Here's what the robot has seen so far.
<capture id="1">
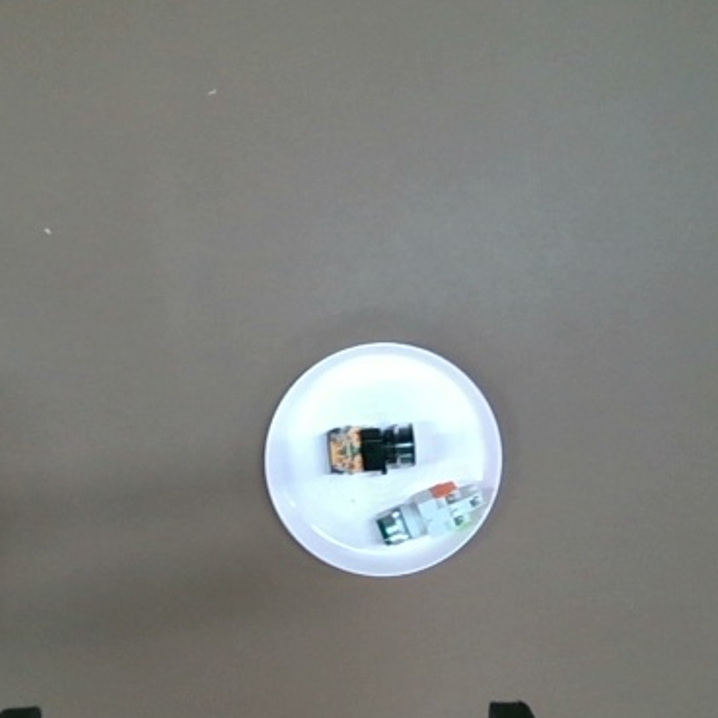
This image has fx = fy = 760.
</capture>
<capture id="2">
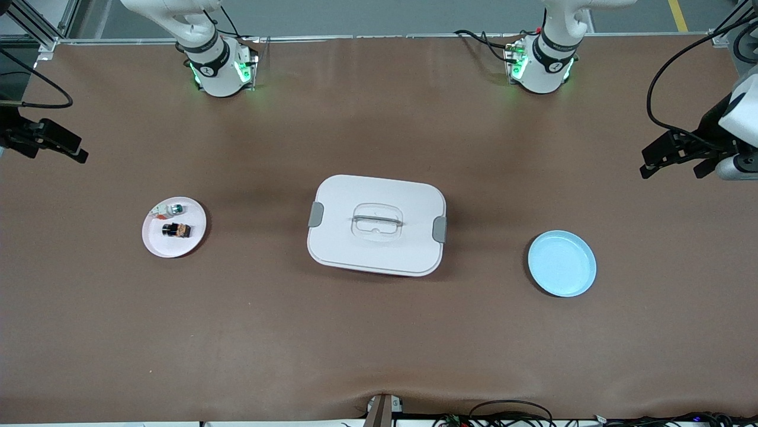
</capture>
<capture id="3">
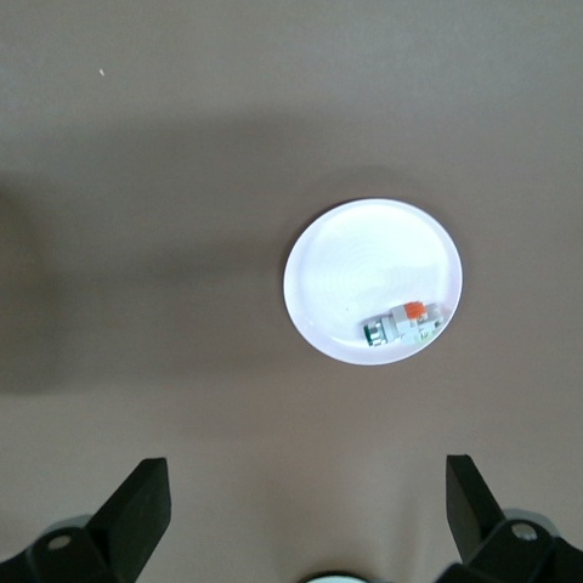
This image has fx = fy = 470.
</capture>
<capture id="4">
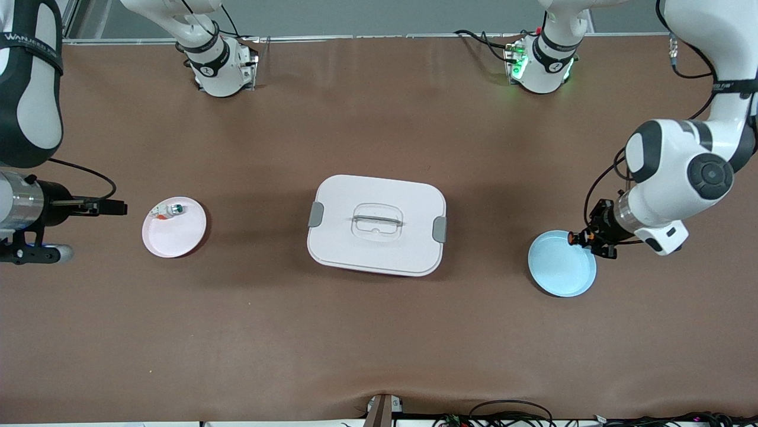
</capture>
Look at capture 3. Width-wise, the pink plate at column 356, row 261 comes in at 19 cm.
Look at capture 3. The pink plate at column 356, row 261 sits 49 cm from the camera.
